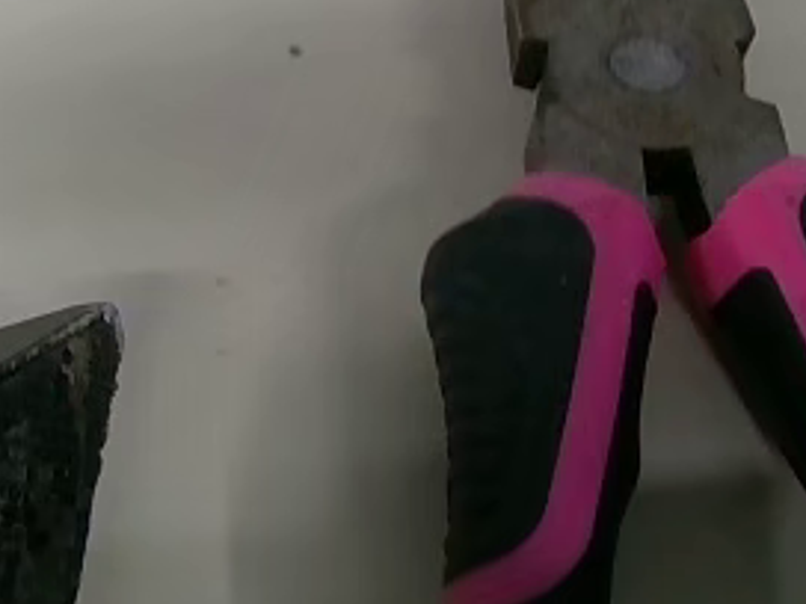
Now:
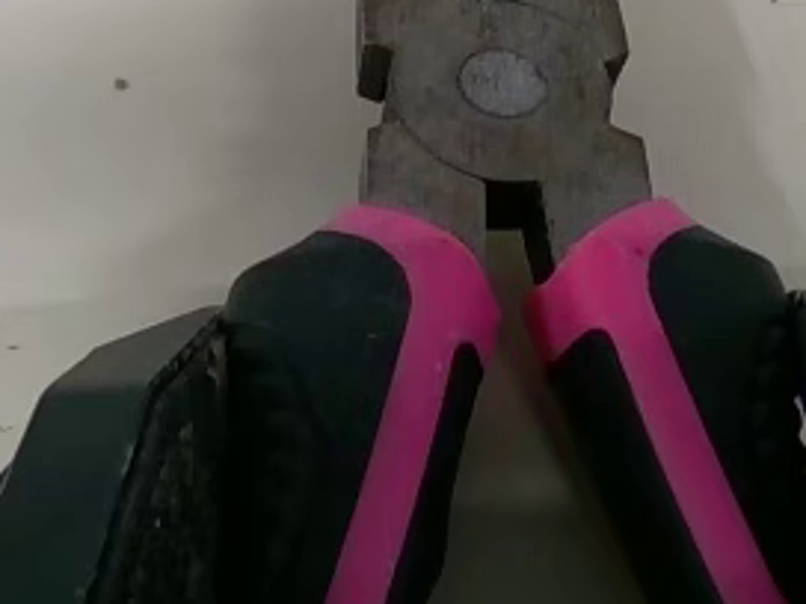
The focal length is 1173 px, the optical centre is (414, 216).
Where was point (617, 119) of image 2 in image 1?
[751, 90]
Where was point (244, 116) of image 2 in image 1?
[417, 98]
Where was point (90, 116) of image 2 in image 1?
[280, 100]
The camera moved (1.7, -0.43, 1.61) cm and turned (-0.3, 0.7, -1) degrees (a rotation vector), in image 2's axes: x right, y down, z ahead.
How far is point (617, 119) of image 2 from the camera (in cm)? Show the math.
Match in image 1: (751, 90)
Lens distortion: small
Without the rotation = (751, 90) rotated by (0.3, -0.7, 1) degrees = (738, 90)
Parallax in x = 738 - 617 = 121 px
Pixels from centre = 738 - 414 = 324 px
Depth = (focal length · move right - pixels from centre · move ahead) / parallax = (1173 · 1.7 - 324 · 1.61) / 121 = (1994.1 - 521.64) / 121 = 1472.46 / 121 = 12.2 cm
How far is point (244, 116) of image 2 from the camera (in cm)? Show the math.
Match in image 1: (417, 98)
Lens distortion: small
Without the rotation = (417, 98) rotated by (0.3, -0.7, 1) degrees = (405, 92)
Parallax in x = 405 - 244 = 161 px
Pixels from centre = 405 - 414 = -9 px
Depth = (focal length · move right - pixels from centre · move ahead) / parallax = (1173 · 1.7 - (-9) · 1.61) / 161 = (1994.1 - (-14.49)) / 161 = 2008.59 / 161 = 12.5 cm
